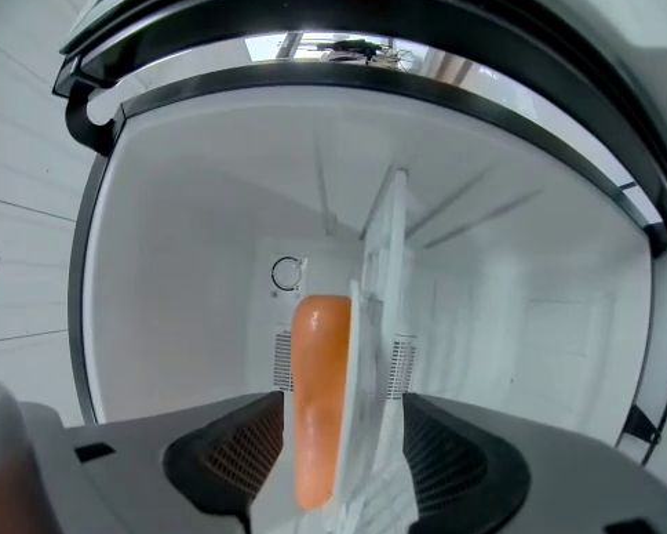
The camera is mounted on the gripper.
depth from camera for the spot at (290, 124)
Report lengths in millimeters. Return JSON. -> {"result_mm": 103}
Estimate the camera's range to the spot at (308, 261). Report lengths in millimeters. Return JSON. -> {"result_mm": 292}
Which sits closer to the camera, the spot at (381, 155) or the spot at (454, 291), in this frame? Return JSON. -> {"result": "spot at (381, 155)"}
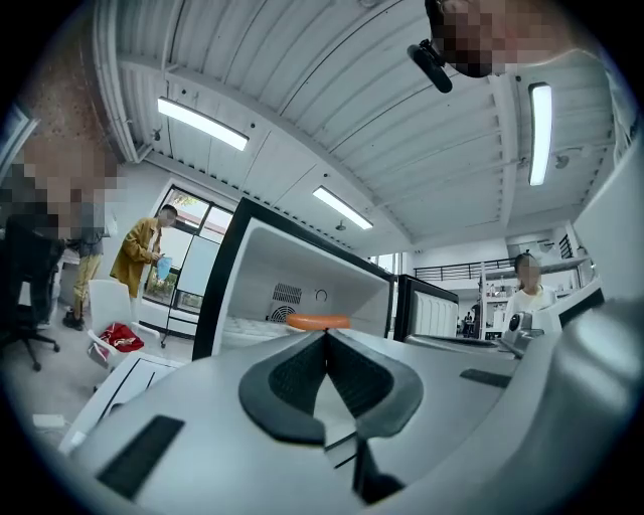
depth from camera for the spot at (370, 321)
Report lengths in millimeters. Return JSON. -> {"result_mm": 412}
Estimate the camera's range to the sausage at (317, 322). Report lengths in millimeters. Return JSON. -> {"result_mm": 302}
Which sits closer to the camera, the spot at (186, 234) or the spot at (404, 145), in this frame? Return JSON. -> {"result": "spot at (404, 145)"}
